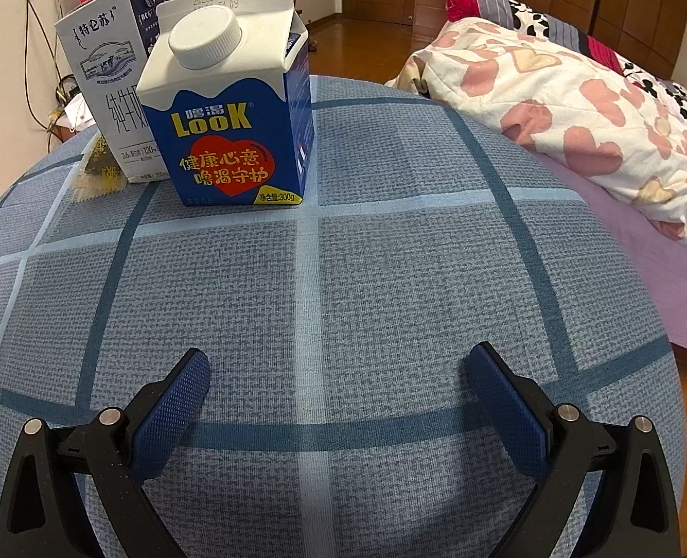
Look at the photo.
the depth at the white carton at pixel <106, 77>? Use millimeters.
Its depth is about 108 mm.

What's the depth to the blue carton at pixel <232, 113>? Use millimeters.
That's 117 mm.

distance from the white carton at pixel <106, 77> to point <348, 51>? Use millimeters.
Roughly 2545 mm in a straight line.

